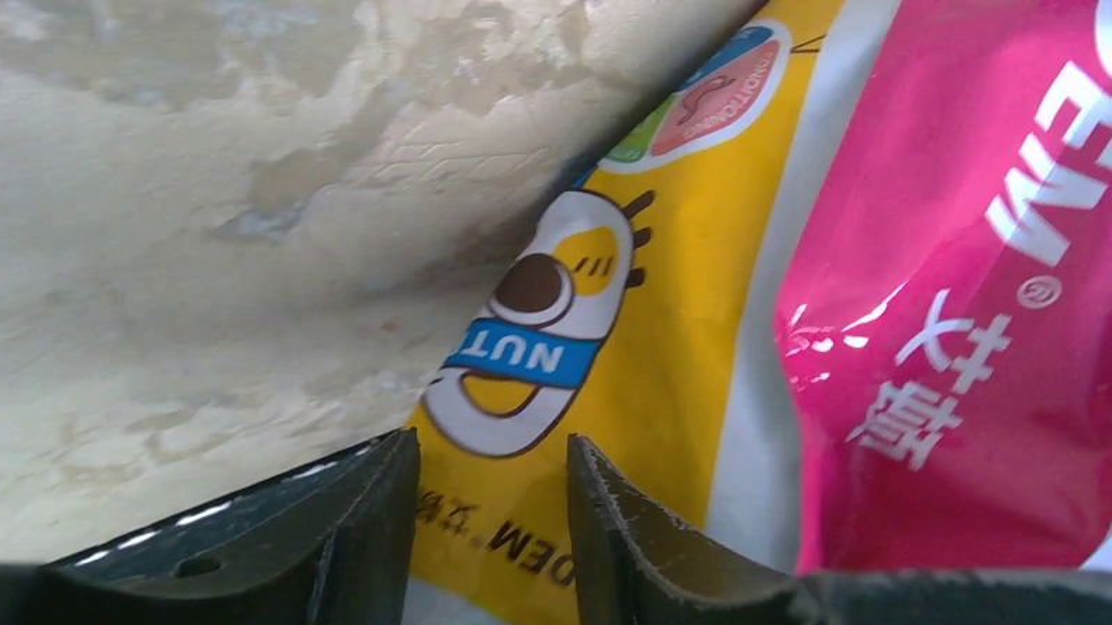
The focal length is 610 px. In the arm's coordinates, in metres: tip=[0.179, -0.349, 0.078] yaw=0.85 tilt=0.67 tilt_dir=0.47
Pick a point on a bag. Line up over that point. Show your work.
Bag: pixel (943, 306)
Spot straight below the gripper: (492, 442)
Gap right in the image ≈ 0.097 m
Gap up in the image ≈ 0.028 m
Image right, in the arm's axes = (cos(yaw), sin(yaw)) = (cos(0.85), sin(0.85)) = (0.660, 0.751)
Image up, in the arm's axes = (-sin(yaw), cos(yaw)) = (-0.751, 0.660)
Move = gap right * image right + gap up * image up = 0.097 * (0.660, 0.751) + 0.028 * (-0.751, 0.660) = (0.043, 0.091) m
Goal = tip + move = (0.179, -0.349) + (0.043, 0.091) = (0.222, -0.258) m
Distance to move = sqrt(0.043^2 + 0.091^2) = 0.101 m
Lined up already (within 0.02 m)? 0.101 >= 0.02, so no
